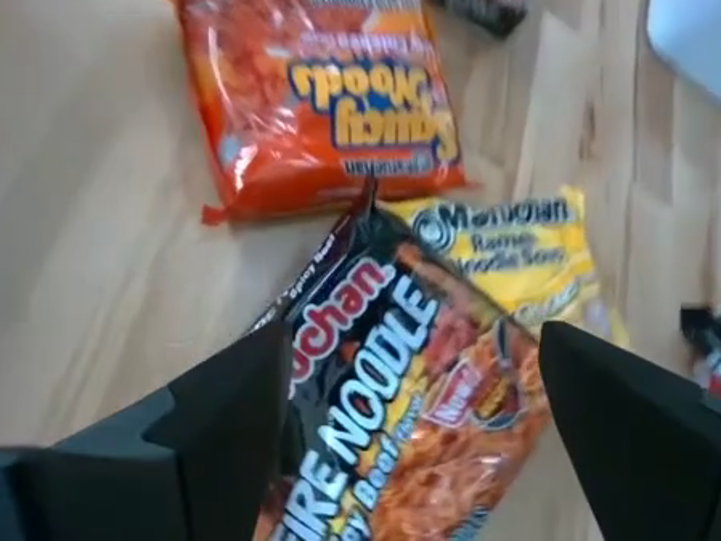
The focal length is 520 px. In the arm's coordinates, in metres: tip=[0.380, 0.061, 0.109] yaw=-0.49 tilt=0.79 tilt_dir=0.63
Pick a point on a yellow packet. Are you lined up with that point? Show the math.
Yellow packet: at (513, 243)
Where the gripper would land if lowered vertically: (312, 384)
Error right in the picture ≈ 0.103 m
Error up in the picture ≈ 0.073 m
Picture right, in the arm's axes = (cos(yaw), sin(yaw)) = (cos(-0.49), sin(-0.49)) = (0.882, -0.471)
Picture up, in the arm's axes = (-sin(yaw), cos(yaw)) = (0.471, 0.882)
Move = error right * picture right + error up * picture up = 0.103 * (0.882, -0.471) + 0.073 * (0.471, 0.882) = (0.125, 0.016) m
New position = tip + move = (0.380, 0.061) + (0.125, 0.016) = (0.505, 0.077) m
Length of the move = sqrt(0.125^2 + 0.016^2) = 0.126 m
Lined up (within 0.02 m)? 0.126 >= 0.02, so no
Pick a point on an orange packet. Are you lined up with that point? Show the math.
Orange packet: at (313, 60)
Where the gripper would land if lowered vertically: (312, 384)
Error right in the picture ≈ -0.004 m
Error up in the picture ≈ 0.139 m
Picture right, in the arm's axes = (cos(yaw), sin(yaw)) = (cos(-0.49), sin(-0.49)) = (0.882, -0.471)
Picture up, in the arm's axes = (-sin(yaw), cos(yaw)) = (0.471, 0.882)
Move = error right * picture right + error up * picture up = -0.004 * (0.882, -0.471) + 0.139 * (0.471, 0.882) = (0.062, 0.124) m
New position = tip + move = (0.380, 0.061) + (0.062, 0.124) = (0.442, 0.185) m
Length of the move = sqrt(0.062^2 + 0.124^2) = 0.139 m
Lined up (within 0.02 m)? 0.139 >= 0.02, so no
